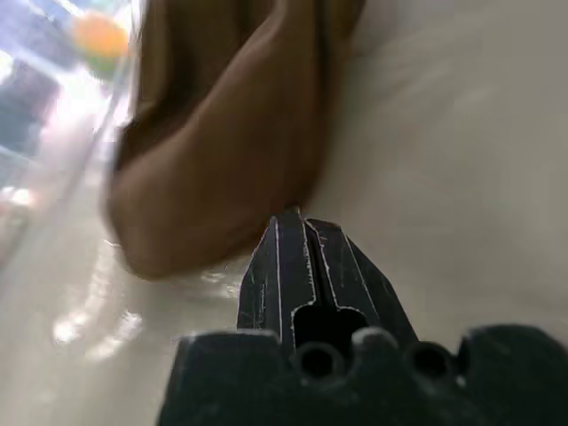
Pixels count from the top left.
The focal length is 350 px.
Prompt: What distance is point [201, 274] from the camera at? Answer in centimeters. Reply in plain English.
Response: About 17.7 centimetres.

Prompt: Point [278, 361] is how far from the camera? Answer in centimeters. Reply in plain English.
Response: Somewhere near 5.5 centimetres.

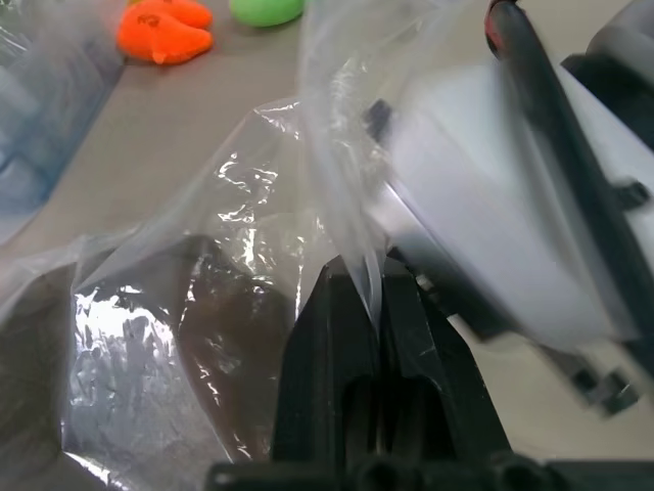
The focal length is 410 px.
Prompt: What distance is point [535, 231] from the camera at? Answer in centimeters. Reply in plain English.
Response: About 6.6 centimetres.

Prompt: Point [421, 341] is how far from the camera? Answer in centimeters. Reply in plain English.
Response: Somewhere near 6.3 centimetres.

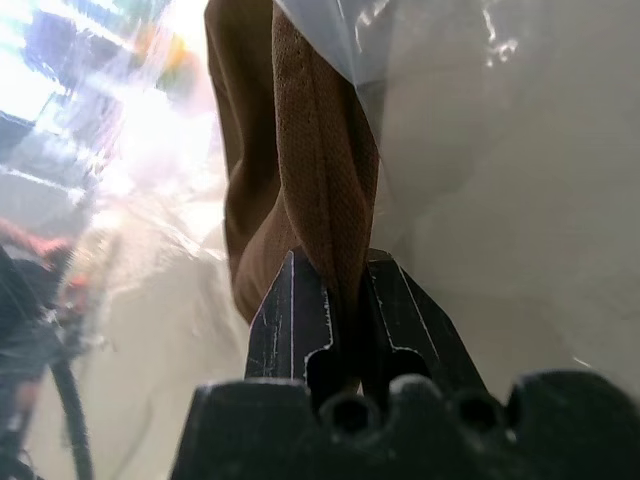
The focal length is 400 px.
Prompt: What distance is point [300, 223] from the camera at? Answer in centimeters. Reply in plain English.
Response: About 7.3 centimetres.

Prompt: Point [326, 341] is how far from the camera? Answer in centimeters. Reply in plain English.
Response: Somewhere near 6.2 centimetres.

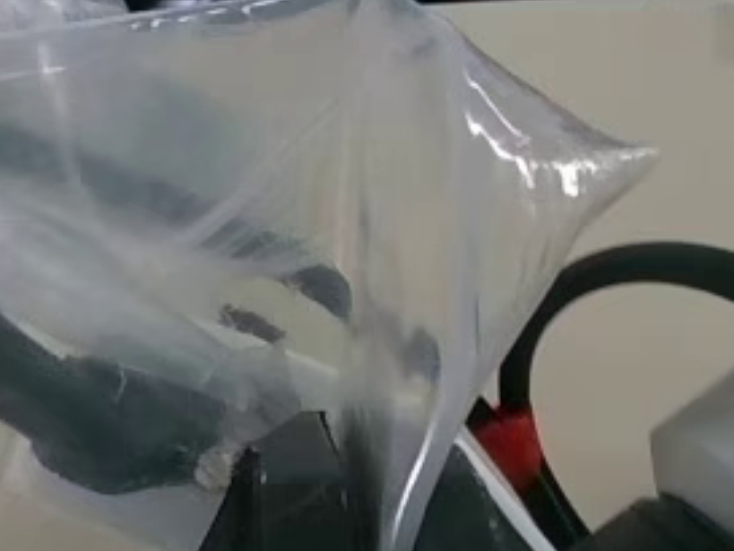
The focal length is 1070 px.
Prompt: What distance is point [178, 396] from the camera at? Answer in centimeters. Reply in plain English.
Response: About 9.9 centimetres.

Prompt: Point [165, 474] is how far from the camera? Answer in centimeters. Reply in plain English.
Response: Somewhere near 10.2 centimetres.

